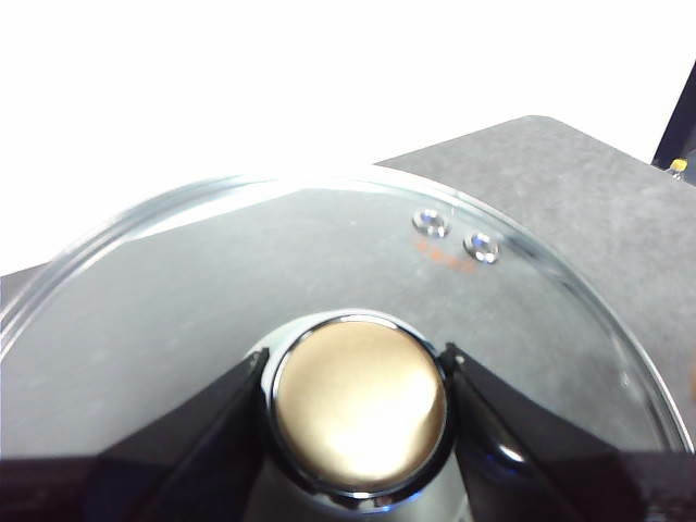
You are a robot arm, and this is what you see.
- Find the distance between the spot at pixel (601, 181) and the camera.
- 86.6 cm
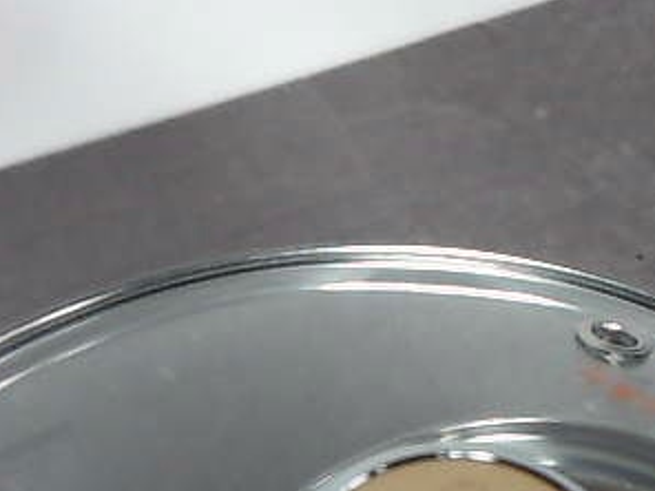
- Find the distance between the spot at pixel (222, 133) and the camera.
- 73.3 cm
